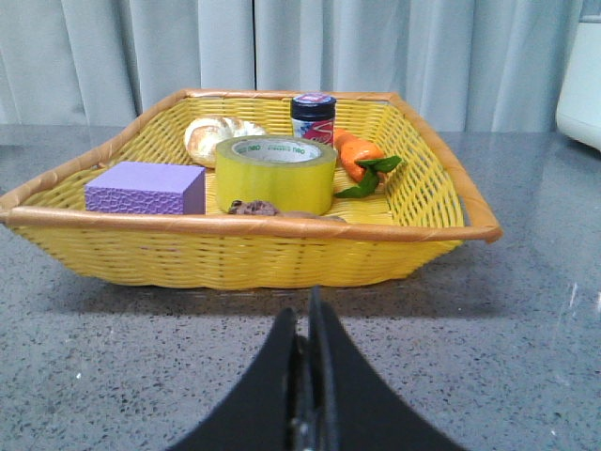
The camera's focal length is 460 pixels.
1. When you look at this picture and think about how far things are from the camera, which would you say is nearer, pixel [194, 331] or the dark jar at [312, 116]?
pixel [194, 331]
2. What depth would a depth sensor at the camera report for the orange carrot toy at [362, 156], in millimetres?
462
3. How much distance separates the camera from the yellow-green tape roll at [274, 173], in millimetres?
375
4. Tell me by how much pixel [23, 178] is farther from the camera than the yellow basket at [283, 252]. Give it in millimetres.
263
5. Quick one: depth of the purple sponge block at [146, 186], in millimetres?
287
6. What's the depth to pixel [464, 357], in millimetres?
249
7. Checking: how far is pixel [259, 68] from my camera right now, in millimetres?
725
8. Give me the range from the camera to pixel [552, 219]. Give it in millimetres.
422
